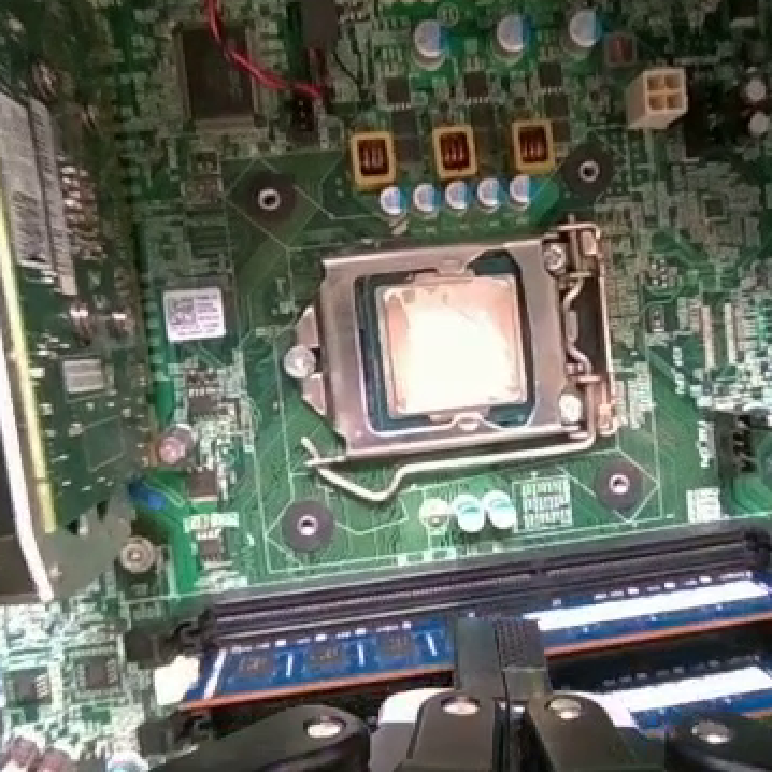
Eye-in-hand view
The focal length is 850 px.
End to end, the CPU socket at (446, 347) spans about 8 cm.
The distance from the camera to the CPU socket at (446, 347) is 19 cm.
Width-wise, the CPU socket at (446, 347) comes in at 5 cm.
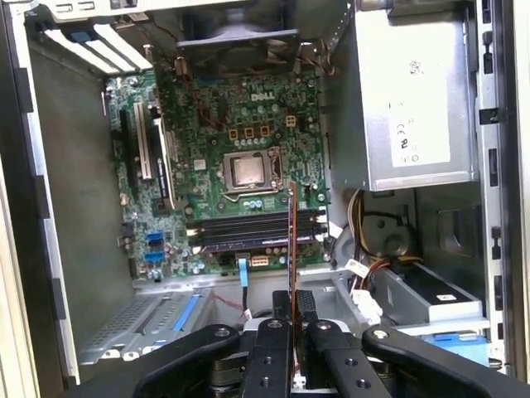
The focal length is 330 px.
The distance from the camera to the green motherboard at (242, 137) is 38 cm.
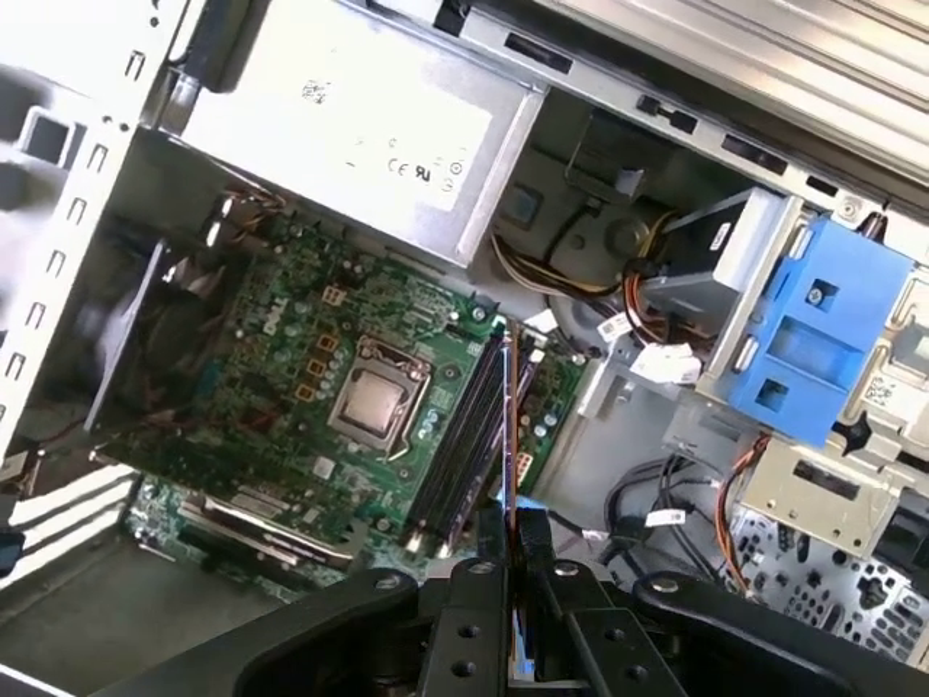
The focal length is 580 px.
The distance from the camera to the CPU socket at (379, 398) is 38 cm.
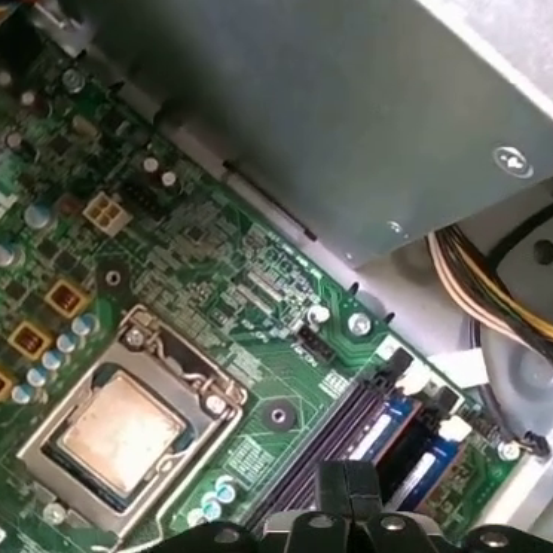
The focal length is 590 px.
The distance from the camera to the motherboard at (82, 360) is 20 cm.
